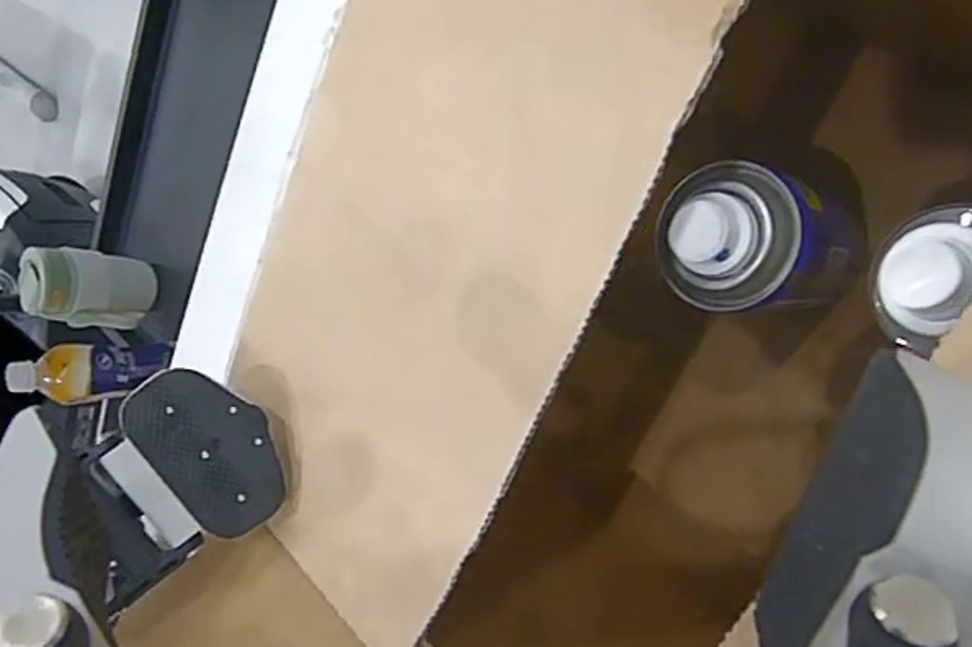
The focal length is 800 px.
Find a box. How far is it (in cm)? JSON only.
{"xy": [476, 123], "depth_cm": 21.1}
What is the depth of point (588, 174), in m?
0.19
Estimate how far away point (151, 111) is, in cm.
95.0
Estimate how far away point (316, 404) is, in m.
0.26
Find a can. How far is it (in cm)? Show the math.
Location: (745, 234)
Edges: (760, 164), (760, 307)
Size in the image = 307 - 164 = 143 px
Physical size ≈ 4.1 cm
Depth = focal length × physical size / size in the image = 800 × 4.1 / 143 = 22.9 cm
